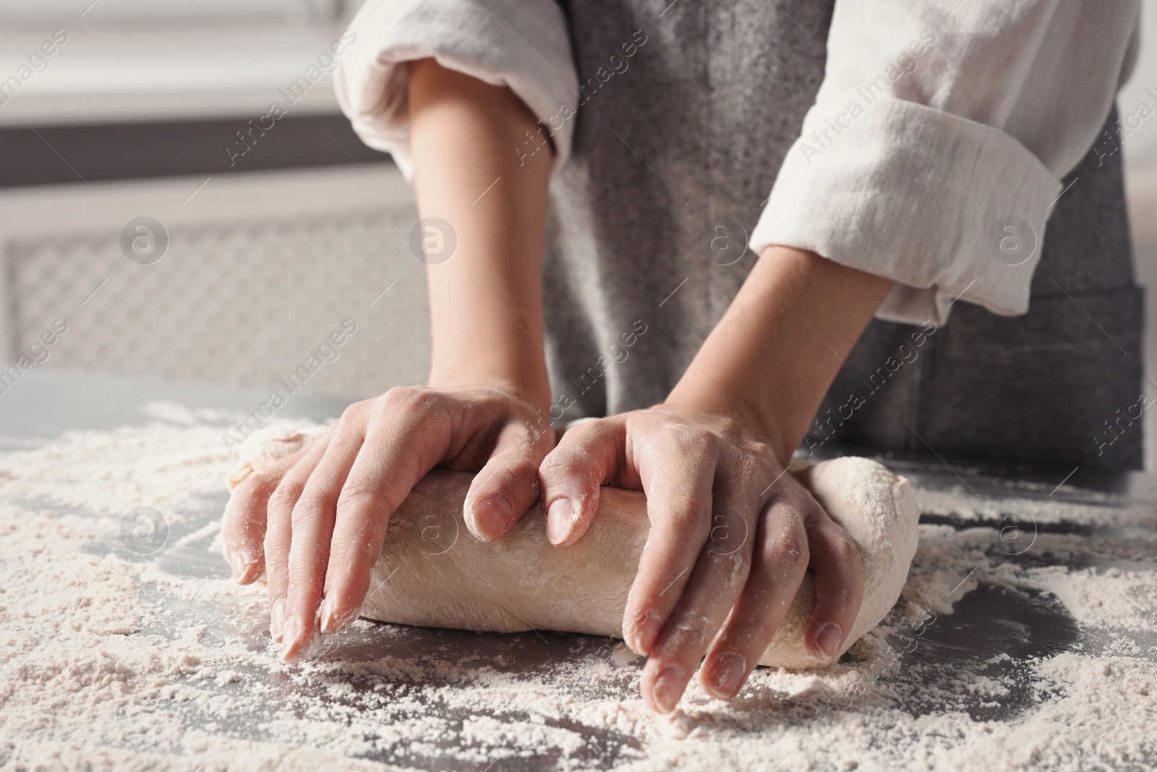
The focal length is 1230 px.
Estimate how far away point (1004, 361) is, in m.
0.76
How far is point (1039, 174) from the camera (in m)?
0.59
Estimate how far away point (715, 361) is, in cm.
54.7
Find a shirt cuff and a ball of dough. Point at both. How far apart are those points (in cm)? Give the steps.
Shirt cuff: at (914, 206), depth ~ 55.3 cm
Ball of dough: at (596, 559), depth ~ 50.3 cm
Offset across the image ~ 21.0 cm
Depth offset = 55.3 - 50.3 = 5.0 cm
Total distance = sqrt(offset across the image**2 + depth offset**2) = sqrt(21.0**2 + 5.0**2) = 21.6 cm
